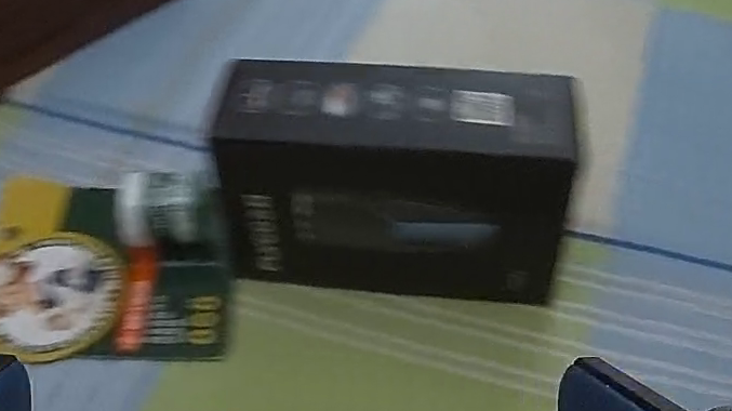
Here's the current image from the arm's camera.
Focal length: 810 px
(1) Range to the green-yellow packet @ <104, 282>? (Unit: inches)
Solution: 12.8 in.
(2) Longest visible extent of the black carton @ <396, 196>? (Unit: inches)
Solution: 4.8 in.
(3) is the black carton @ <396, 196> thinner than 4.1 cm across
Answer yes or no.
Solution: No.
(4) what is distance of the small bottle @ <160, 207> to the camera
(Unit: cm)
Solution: 31.7 cm.
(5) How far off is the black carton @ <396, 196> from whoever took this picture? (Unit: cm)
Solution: 27.2 cm.
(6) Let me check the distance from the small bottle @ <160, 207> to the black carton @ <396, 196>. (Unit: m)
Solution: 0.098 m.
